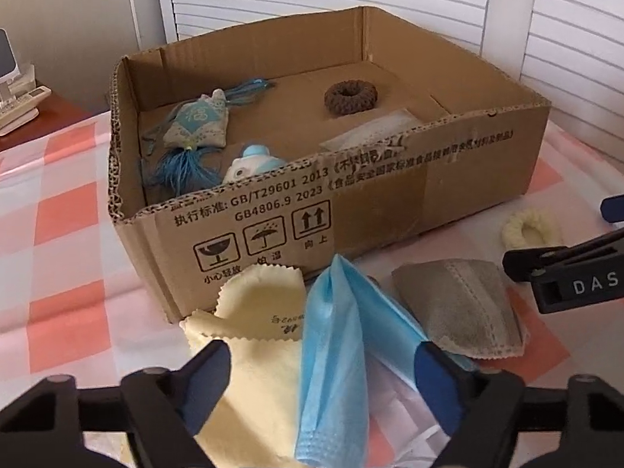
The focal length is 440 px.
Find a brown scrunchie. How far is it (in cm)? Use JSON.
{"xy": [349, 99], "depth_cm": 33.9}
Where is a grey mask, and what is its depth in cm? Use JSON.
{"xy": [458, 309], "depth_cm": 19.1}
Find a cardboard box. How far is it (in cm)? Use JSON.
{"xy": [328, 197], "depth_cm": 21.1}
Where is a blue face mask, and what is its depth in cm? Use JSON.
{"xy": [331, 351], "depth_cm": 15.5}
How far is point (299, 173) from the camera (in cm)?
19.3
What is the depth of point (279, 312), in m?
0.228
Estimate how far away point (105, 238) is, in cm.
27.9
